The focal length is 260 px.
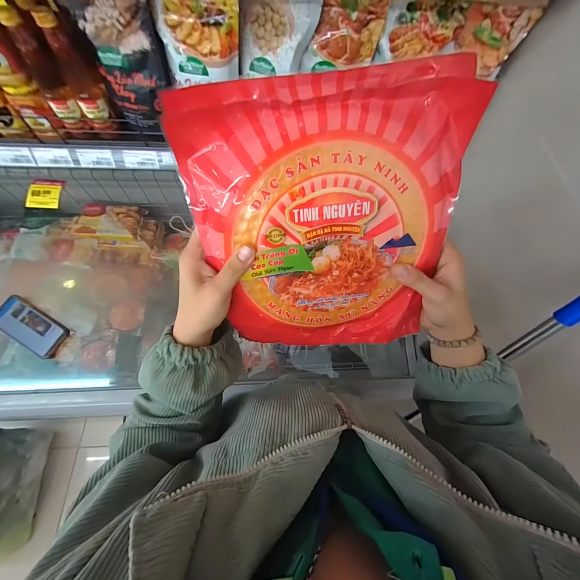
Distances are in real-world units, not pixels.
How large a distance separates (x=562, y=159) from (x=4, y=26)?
0.986 metres

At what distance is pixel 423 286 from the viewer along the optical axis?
27.3cm

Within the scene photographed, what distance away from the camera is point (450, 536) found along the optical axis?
16.7 cm

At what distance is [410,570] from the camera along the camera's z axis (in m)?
0.151

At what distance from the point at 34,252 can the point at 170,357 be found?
3.901ft

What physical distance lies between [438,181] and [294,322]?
0.654 feet

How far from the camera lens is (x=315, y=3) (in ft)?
1.475

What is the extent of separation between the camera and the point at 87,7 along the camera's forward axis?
44.9 centimetres

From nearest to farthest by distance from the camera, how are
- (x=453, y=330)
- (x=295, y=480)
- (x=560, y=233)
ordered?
(x=295, y=480), (x=453, y=330), (x=560, y=233)

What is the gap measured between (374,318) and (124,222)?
1.064 meters

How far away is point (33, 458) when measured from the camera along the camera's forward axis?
3.738ft

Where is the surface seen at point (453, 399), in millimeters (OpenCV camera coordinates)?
(202, 136, 322)

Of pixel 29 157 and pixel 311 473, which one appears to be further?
pixel 29 157

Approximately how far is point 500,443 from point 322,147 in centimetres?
38.3

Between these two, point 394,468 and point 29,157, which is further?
point 29,157

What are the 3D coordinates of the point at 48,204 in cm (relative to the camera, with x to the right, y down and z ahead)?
(-65.7, -23.2, 70.9)

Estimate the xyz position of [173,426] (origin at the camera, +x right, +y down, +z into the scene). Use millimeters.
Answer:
(-137, 161, 308)

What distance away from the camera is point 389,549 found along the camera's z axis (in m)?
0.160

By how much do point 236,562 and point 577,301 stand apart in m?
0.533

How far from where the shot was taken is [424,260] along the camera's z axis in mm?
280

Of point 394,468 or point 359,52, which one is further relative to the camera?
point 359,52

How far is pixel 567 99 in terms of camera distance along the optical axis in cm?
45.5

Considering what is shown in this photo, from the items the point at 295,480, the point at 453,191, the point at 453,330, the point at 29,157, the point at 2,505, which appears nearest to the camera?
the point at 295,480
